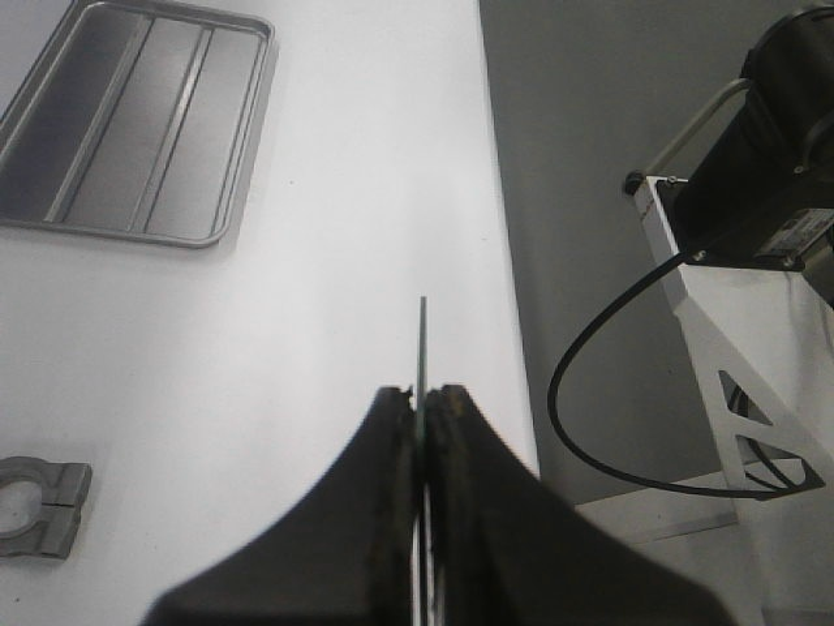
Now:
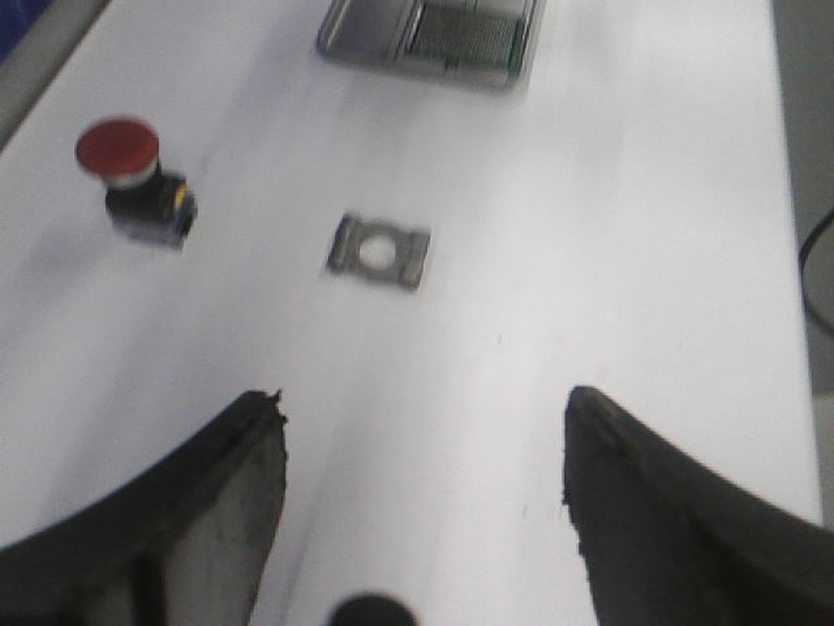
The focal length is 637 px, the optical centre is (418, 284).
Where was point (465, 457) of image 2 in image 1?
out of view
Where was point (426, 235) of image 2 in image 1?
[84, 469]
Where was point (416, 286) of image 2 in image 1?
[64, 553]
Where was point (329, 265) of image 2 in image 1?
out of view
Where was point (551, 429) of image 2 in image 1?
out of view
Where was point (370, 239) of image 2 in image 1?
[3, 492]
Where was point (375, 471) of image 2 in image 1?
out of view
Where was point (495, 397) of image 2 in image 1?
out of view
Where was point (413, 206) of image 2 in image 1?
[74, 423]
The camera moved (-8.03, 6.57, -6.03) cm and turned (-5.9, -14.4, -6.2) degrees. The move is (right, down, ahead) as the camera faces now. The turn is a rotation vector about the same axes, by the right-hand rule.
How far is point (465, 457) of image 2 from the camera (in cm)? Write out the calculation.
Same point in image 1: out of view, so can't triangulate
Estimated depth ≈ 31.9 cm
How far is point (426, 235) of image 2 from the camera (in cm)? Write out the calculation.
Same point in image 1: (84, 469)
Lens distortion: small
Corrected for the turn = (84, 469) rotated by (5.9, 14.4, 6.2) degrees = (260, 361)
Disparity in x = 260 − 426 = -166 px
Pixels from centre = 260 − 418 = -158 px
Depth = (focal length × move right − pixels from centre × move ahead) / disparity = (637 × (-8.03) − (-158) × (-6.03)) / (-166) = (-5115.11 − 952.74) / (-166) = -6067.85 / (-166) = 36.6 cm
